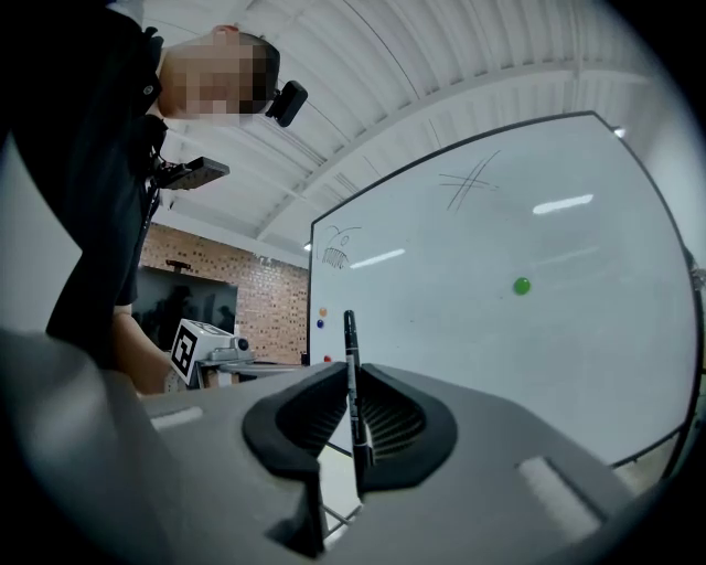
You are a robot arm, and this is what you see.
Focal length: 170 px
Input: In terms of depth, which comes first from the camera: the marker located at (349, 338) or the spot at (259, 298)?
Output: The marker located at (349, 338)
Input: Is the spot at (278, 135) located more distant from the camera compared to the spot at (289, 168)? True or false?
Output: False
Input: Where along the depth axis is the spot at (477, 145), counting from the camera, in cm?
Output: 32.8 cm
Input: How far into the scene is the spot at (451, 295), counting from the camera, in cm?
Output: 33.1 cm
Input: How far back from the lens is the spot at (271, 217), in cm?
Output: 196.9 cm
